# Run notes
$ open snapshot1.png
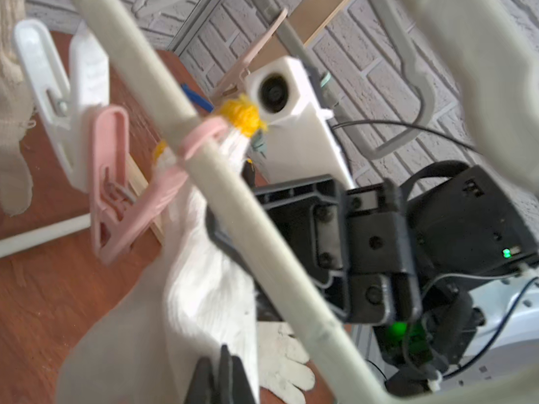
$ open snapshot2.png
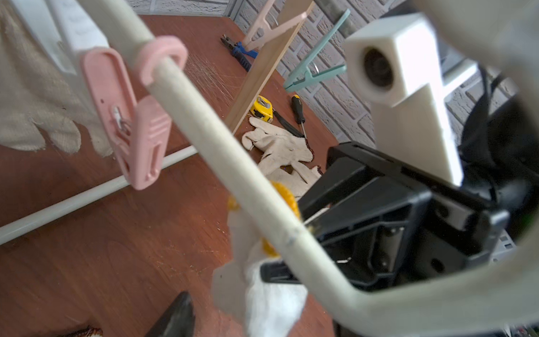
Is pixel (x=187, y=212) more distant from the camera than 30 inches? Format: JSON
{"estimate": false}

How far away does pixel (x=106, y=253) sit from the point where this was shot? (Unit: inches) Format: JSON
{"estimate_in": 10}

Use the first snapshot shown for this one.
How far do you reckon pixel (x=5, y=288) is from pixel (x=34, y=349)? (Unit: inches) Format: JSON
{"estimate_in": 2}

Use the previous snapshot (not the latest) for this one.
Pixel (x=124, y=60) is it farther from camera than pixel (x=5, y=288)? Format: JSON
{"estimate": false}

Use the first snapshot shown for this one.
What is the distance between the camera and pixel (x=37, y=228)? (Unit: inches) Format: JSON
{"estimate_in": 12}

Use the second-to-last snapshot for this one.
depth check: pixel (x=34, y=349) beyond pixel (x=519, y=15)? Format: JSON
{"estimate": false}

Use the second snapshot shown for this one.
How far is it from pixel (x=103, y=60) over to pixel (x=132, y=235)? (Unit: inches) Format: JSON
{"estimate_in": 9}

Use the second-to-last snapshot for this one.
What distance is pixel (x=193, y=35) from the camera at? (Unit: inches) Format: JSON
{"estimate_in": 32}

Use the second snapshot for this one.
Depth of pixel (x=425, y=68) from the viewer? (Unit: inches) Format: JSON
{"estimate_in": 4}

